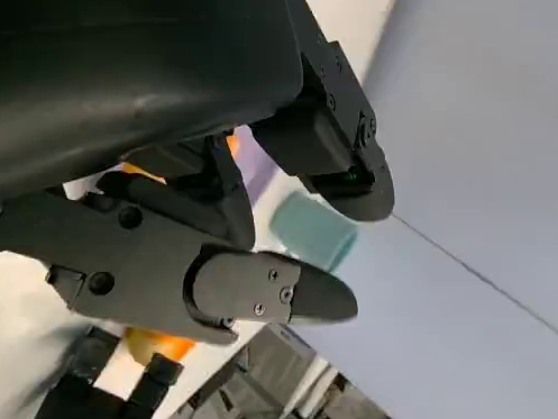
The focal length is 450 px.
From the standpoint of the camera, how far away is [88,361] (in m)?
0.373

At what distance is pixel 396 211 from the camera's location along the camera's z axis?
613mm

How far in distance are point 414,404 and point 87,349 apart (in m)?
0.566

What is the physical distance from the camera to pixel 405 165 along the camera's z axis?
577 millimetres

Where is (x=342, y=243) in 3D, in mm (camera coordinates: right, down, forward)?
(78, 41, 532)

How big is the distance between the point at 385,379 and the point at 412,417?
0.264ft

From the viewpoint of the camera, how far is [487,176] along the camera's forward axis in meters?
0.511

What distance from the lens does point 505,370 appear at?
23.13 inches

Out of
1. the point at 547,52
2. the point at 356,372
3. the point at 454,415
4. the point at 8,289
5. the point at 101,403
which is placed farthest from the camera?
the point at 356,372

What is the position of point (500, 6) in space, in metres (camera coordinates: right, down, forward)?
(0.227, -0.210, 0.437)

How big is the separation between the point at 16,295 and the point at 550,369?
596mm

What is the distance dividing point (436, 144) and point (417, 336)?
31.0cm

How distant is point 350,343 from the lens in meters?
0.776

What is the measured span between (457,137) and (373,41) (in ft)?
0.522

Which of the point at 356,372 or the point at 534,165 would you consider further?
the point at 356,372

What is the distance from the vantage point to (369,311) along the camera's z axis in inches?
28.27

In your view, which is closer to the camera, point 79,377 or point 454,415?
point 79,377

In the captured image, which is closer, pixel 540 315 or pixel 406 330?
pixel 540 315

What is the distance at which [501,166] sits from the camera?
0.496m

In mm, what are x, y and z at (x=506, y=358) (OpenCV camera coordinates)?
(312, 205, 581)

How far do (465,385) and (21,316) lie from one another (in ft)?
1.945

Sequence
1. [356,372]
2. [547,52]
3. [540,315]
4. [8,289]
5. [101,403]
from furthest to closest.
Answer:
[356,372] > [540,315] > [547,52] > [101,403] > [8,289]

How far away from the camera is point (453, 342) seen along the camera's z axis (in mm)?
630
